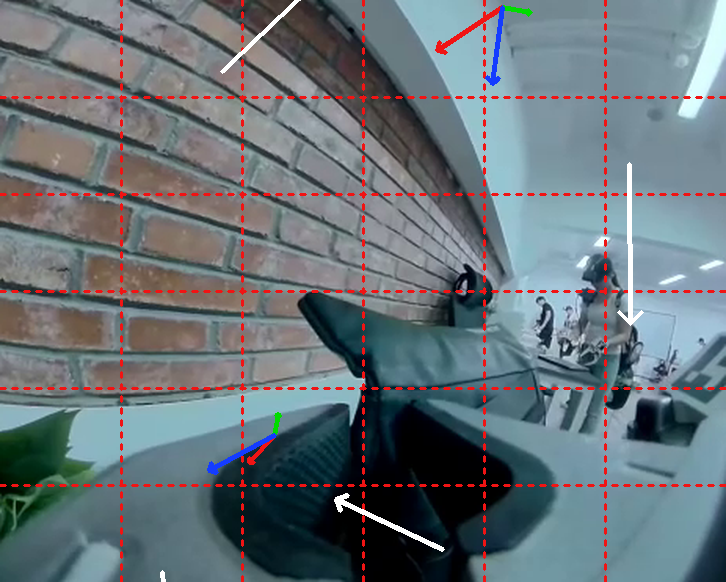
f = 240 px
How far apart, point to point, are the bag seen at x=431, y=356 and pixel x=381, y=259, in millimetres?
Roughly 464 millimetres
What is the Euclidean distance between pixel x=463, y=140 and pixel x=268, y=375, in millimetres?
Roughly 737 millimetres
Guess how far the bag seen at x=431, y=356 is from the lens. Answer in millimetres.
Roughly 125 millimetres
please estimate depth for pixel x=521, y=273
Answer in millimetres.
Roughly 2264 millimetres
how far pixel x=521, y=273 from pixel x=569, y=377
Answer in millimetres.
Roughly 1626 millimetres
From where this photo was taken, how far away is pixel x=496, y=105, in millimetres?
Roughly 736 millimetres
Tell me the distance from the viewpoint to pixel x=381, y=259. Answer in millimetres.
Roughly 574 millimetres
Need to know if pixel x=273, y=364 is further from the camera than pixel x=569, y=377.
Nope
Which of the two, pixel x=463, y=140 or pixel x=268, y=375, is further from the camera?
Pixel x=463, y=140
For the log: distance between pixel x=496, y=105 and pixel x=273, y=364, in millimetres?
Roughly 1180 millimetres
